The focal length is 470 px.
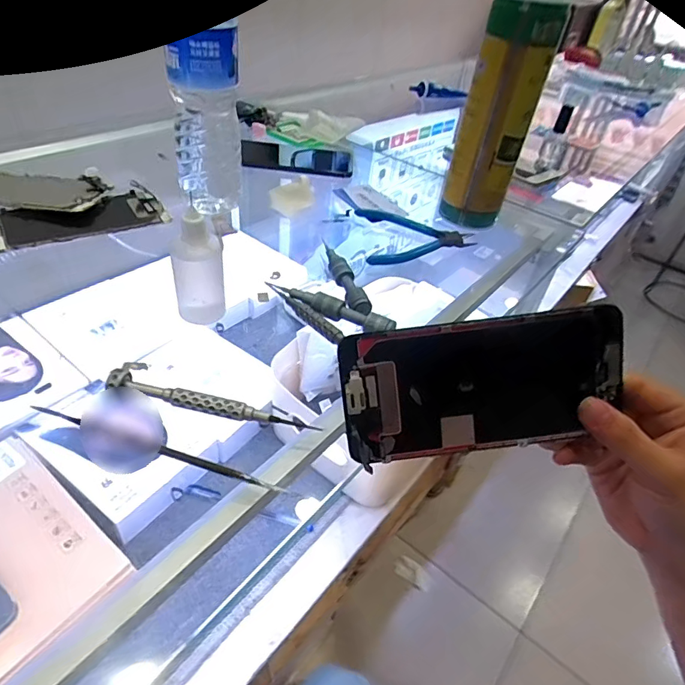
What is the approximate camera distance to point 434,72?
34.10 inches

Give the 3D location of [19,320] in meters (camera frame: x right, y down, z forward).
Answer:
(-0.450, -0.031, 0.648)

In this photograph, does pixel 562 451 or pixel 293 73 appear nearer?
pixel 562 451

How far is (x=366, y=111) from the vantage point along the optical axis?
1024 mm

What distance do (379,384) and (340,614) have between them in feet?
3.271

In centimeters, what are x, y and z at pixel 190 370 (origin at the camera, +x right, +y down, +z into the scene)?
(-20.4, 3.8, 62.8)

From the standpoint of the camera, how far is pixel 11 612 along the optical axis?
1.189 feet

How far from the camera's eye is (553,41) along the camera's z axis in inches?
15.44

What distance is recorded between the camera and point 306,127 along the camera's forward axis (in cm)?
67.9

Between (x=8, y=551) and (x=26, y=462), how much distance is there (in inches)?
3.60

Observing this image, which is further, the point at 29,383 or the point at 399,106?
the point at 399,106

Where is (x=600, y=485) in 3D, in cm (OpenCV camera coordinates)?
(16.2, 9.0, 29.7)

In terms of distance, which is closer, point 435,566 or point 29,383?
point 29,383

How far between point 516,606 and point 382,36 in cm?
123.8

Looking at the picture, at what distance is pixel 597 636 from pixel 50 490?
3.616 ft

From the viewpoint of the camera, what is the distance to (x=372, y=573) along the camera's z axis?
1.120 meters

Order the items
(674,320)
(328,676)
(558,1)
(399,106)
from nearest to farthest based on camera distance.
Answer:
(558,1) < (328,676) < (399,106) < (674,320)

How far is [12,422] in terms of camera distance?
0.526 m

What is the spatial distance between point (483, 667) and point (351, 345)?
1.091m

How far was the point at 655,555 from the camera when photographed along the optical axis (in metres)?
0.275

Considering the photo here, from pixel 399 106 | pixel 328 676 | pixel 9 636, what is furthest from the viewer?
pixel 399 106

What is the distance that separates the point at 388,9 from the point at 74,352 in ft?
2.596

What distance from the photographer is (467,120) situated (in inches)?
17.95
